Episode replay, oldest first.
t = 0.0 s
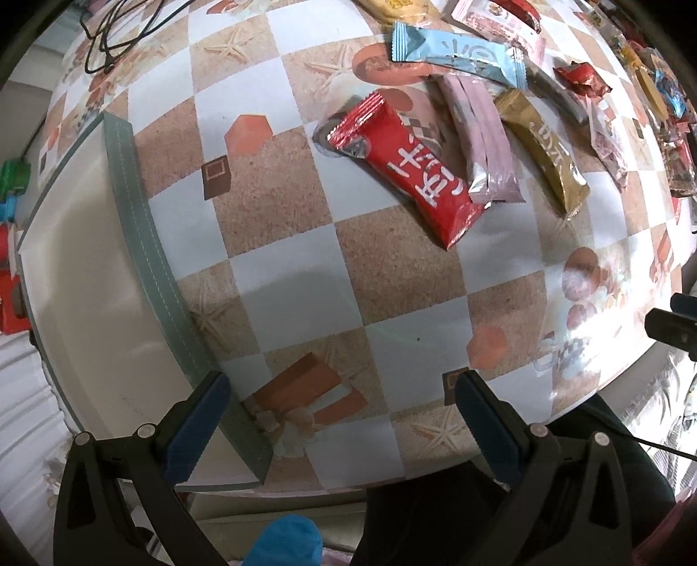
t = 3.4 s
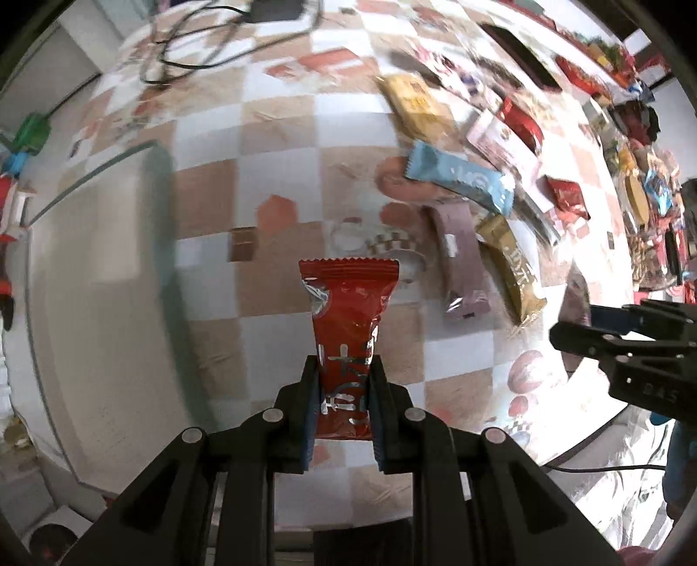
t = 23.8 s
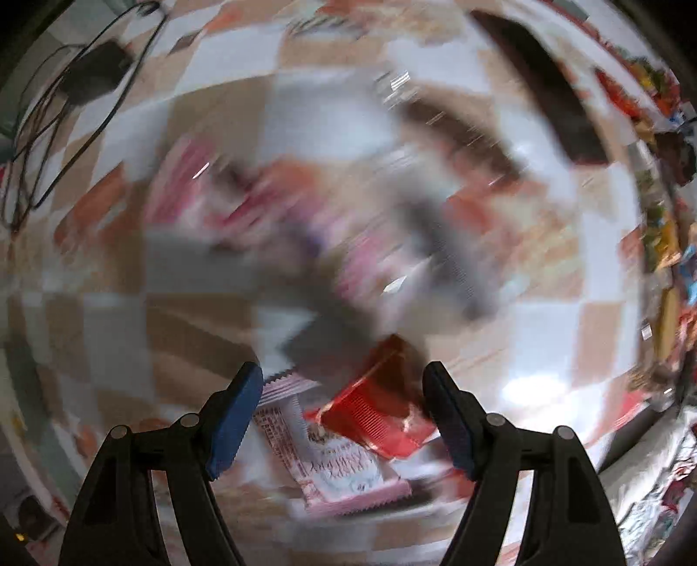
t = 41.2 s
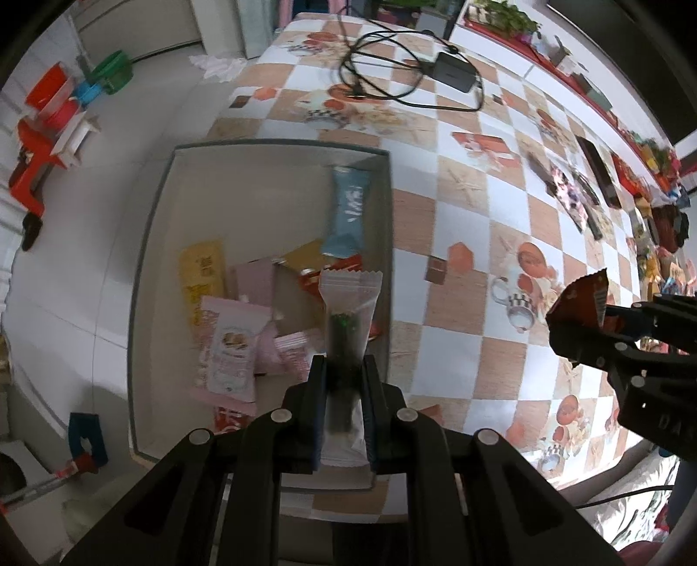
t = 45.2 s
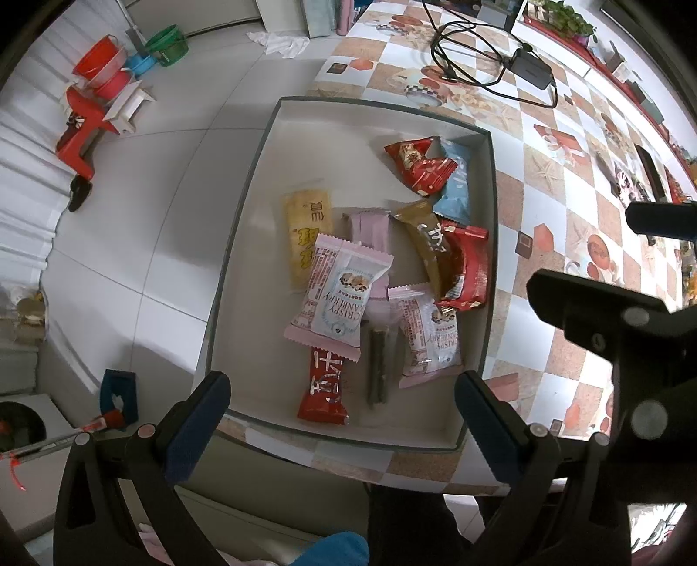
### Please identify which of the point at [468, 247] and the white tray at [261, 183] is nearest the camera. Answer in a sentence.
Of the point at [468, 247] and the white tray at [261, 183], the camera is closer to the point at [468, 247].

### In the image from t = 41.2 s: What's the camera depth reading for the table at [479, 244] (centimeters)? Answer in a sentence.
The camera is separated from the table at [479, 244] by 25.9 cm.

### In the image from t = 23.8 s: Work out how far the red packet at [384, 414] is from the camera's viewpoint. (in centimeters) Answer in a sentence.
The camera depth at the red packet at [384, 414] is 11.6 cm.

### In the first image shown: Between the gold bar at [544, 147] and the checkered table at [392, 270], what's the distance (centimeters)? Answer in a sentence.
The distance separating the gold bar at [544, 147] and the checkered table at [392, 270] is roughly 15.5 cm.

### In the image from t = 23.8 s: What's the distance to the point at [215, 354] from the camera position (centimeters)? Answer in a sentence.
From the look of it, the point at [215, 354] is 12.6 cm from the camera.

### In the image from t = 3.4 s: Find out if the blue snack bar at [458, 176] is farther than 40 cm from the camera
No.

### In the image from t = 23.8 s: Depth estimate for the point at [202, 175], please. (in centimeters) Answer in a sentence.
The point at [202, 175] appears at a camera distance of 11.8 cm.

